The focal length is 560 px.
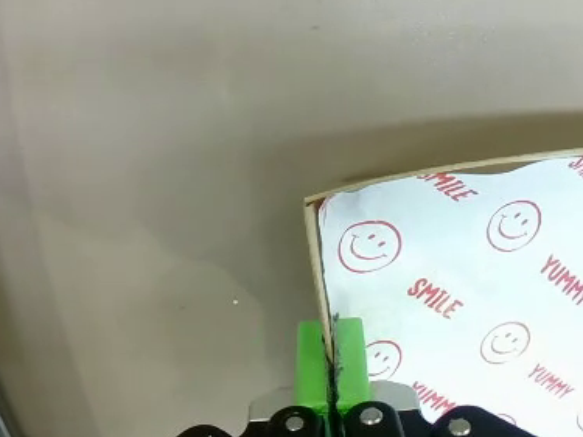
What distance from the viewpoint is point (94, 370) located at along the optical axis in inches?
7.15

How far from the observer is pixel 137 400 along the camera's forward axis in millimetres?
187

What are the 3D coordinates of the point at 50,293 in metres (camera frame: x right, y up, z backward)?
(-0.077, -0.025, -0.169)

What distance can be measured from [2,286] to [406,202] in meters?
0.130

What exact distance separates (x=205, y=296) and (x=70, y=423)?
0.082 m

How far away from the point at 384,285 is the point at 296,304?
2.9 centimetres

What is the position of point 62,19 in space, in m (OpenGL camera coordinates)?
(-0.061, 0.052, -0.135)

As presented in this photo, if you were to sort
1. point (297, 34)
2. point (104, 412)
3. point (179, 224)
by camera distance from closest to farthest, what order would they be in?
point (297, 34) < point (179, 224) < point (104, 412)

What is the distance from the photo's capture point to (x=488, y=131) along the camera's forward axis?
0.150m

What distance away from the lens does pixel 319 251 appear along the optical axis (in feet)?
0.456

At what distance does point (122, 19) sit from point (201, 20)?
21 millimetres

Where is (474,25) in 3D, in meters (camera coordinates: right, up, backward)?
(0.048, 0.051, -0.138)

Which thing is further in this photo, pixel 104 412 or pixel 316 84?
pixel 104 412

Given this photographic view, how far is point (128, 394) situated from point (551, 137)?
0.161 metres

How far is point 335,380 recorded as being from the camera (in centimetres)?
12.0

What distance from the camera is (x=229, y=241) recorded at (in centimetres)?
16.2

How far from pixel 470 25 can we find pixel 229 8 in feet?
0.208

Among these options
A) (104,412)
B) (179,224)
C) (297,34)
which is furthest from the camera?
(104,412)

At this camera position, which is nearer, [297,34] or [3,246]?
[297,34]

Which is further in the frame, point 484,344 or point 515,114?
point 484,344

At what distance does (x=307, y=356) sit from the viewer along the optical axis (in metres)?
0.130

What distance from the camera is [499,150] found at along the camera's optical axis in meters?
0.152

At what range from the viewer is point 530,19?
13.7 cm
